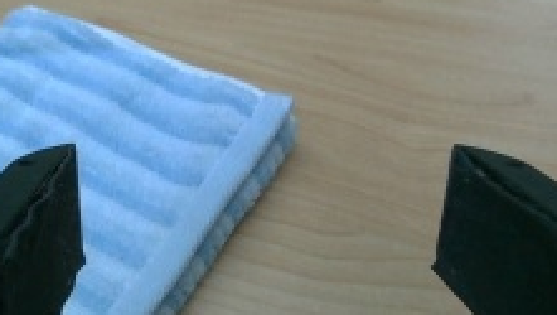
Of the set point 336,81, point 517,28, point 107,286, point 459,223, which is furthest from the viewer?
point 517,28

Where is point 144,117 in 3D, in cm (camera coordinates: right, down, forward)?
(-5.4, -1.6, 21.6)

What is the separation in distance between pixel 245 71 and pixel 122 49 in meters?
0.058

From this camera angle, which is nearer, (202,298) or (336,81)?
(202,298)

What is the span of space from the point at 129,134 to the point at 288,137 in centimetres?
6.2

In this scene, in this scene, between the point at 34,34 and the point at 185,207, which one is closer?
the point at 185,207

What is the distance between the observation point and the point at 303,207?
209 mm

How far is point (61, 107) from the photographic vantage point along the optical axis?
214 mm

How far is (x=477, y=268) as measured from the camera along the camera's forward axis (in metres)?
0.091

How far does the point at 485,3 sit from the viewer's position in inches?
11.93

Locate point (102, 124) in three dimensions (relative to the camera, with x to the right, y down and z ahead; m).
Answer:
(-0.070, -0.013, 0.211)

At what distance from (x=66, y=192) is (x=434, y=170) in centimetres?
16.8

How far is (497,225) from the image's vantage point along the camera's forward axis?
86mm

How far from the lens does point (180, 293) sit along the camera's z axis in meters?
0.175

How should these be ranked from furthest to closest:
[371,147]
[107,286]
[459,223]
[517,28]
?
1. [517,28]
2. [371,147]
3. [107,286]
4. [459,223]

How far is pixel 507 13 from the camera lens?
0.297 metres

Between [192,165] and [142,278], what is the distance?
0.156 feet

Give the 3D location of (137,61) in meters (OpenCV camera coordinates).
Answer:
(-0.062, -0.042, 0.232)

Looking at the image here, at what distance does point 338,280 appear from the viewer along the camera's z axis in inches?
7.51

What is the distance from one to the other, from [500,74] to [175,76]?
15.0 cm

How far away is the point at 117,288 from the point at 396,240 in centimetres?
9.9

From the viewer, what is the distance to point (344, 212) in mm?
209

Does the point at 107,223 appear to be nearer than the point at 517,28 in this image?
Yes
